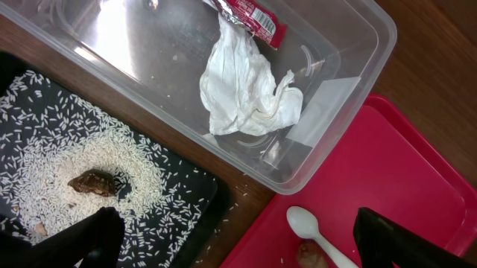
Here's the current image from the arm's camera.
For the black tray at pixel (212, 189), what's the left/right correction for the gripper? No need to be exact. Left: 3 cm.
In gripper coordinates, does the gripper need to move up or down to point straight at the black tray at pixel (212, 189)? Down.
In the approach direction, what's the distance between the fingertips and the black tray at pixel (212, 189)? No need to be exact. 17 cm.
